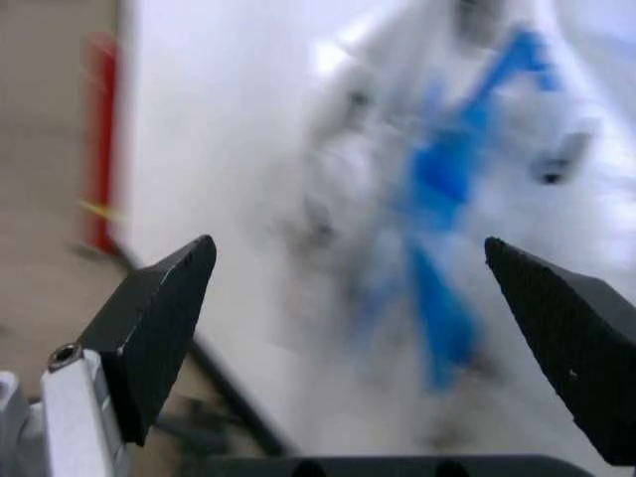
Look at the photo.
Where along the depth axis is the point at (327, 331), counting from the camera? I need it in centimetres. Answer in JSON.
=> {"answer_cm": 43.3}
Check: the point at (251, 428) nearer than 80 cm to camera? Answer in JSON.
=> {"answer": true}
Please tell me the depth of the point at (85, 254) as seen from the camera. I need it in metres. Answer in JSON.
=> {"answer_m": 0.869}
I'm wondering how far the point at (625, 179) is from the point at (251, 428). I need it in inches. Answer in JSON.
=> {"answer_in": 21.9}
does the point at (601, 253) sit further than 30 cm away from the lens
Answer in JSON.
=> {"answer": false}
